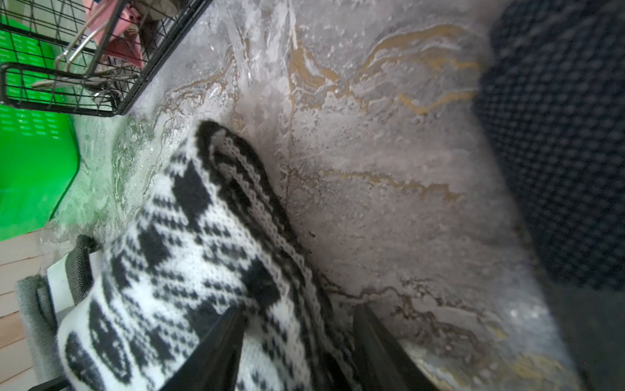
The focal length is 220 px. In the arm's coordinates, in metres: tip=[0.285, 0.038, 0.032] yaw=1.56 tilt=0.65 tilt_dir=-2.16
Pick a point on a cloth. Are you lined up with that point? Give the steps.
Cloth: at (209, 251)
Where the gripper would land if it went straight down: (302, 318)
Gap right in the picture ≈ -0.038 m
Gap up in the picture ≈ 0.026 m
Picture right, in the arm's axes = (cos(yaw), sin(yaw)) = (cos(1.56), sin(1.56)) = (0.011, 1.000)
Picture up, in the arm's axes = (-sin(yaw), cos(yaw)) = (-1.000, 0.011)
Move = gap right * picture right + gap up * picture up = -0.038 * (0.011, 1.000) + 0.026 * (-1.000, 0.011) = (-0.026, -0.038) m
New position = tip + move = (0.285, 0.038) + (-0.026, -0.038) = (0.259, 0.000) m
Distance to move = sqrt((-0.026)^2 + (-0.038)^2) = 0.046 m
Lined up (within 0.02 m)? 0.046 >= 0.02, so no
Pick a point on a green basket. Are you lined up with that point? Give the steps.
Green basket: at (42, 185)
Where the gripper would land if it went straight down: (302, 318)
Gap right in the picture ≈ -0.383 m
Gap up in the picture ≈ 0.035 m
Picture right, in the arm's axes = (cos(yaw), sin(yaw)) = (cos(1.56), sin(1.56)) = (0.011, 1.000)
Picture up, in the arm's axes = (-sin(yaw), cos(yaw)) = (-1.000, 0.011)
Move = gap right * picture right + gap up * picture up = -0.383 * (0.011, 1.000) + 0.035 * (-1.000, 0.011) = (-0.039, -0.383) m
New position = tip + move = (0.285, 0.038) + (-0.039, -0.383) = (0.246, -0.345) m
Distance to move = sqrt((-0.039)^2 + (-0.383)^2) = 0.385 m
Lined up (within 0.02 m)? 0.385 >= 0.02, so no
